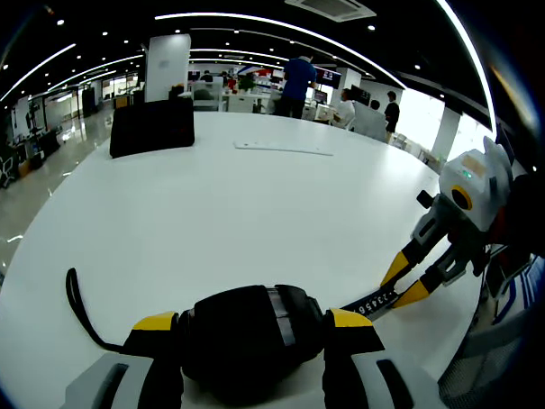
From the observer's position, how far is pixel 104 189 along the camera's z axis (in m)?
0.236

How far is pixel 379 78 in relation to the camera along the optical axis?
449.4 centimetres

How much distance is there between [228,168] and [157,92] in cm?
502.5

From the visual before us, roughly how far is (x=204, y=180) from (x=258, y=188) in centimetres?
9.0

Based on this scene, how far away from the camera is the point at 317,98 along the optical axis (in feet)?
11.237

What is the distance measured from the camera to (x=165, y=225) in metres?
0.206

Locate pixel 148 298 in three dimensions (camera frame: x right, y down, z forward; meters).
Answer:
(-0.111, 0.083, 0.130)

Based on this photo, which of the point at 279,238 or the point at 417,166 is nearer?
the point at 279,238

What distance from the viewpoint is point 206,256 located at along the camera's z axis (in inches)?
7.28

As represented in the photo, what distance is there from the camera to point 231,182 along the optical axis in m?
0.311

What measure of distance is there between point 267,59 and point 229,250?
6.848 m

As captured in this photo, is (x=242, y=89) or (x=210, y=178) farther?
(x=242, y=89)

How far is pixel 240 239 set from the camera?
214 millimetres

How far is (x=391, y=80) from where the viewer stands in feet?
13.570

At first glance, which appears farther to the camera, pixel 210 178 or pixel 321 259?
pixel 210 178

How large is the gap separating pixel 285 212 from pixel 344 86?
20.825 ft

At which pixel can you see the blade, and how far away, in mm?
[371, 304], 163 mm

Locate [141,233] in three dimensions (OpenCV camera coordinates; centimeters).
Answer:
(-15.4, 3.2, 18.7)

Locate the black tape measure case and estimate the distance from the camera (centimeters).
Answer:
(253, 339), 6.1 centimeters
